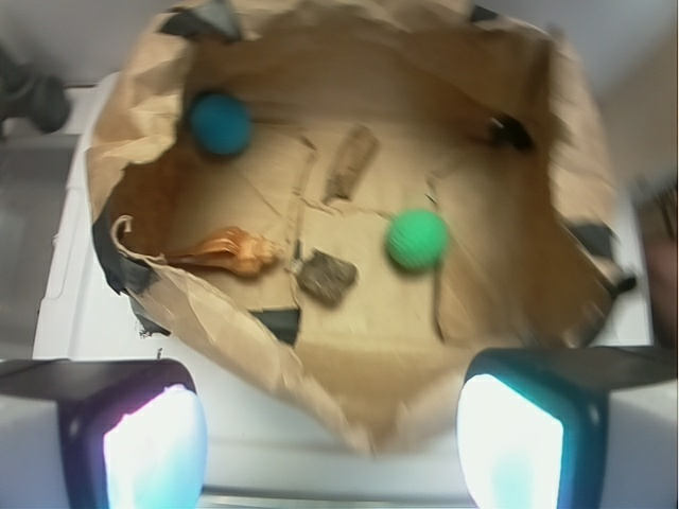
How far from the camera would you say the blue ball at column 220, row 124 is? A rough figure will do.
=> Roughly 23 centimetres from the viewpoint.
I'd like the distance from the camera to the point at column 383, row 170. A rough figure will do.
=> 26 centimetres.
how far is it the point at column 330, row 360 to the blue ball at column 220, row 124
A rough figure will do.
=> Straight line: 17 centimetres.
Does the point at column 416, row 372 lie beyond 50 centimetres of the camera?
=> no
